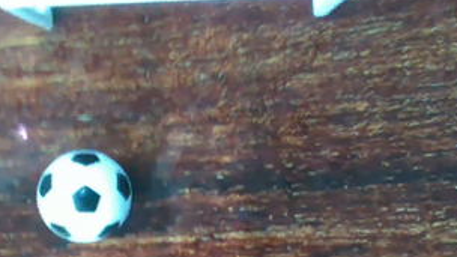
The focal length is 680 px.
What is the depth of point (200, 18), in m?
0.276
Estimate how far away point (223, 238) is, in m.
0.287
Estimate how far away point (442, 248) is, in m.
0.291
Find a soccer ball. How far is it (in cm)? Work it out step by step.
Location: (86, 184)
Edges: (36, 196), (131, 196)
Span in the image = 131 - 36 = 95 px
Real span: about 3.6 cm
Depth = focal length * real span / span in the image = 680 * 3.6 / 95 = 25.8 cm
